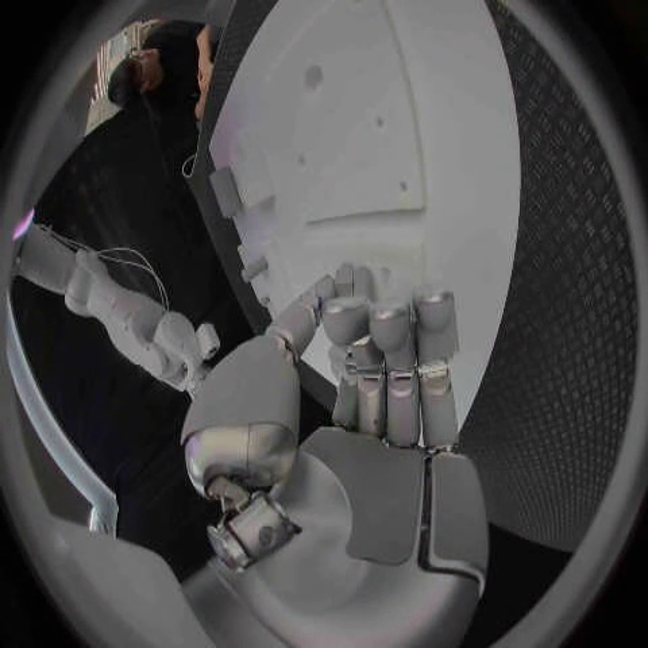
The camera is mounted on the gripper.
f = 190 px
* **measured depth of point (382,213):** 11.0 cm
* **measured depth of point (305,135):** 10.9 cm
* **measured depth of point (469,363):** 11.1 cm
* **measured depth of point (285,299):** 26.2 cm
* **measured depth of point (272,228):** 21.3 cm
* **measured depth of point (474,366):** 10.9 cm
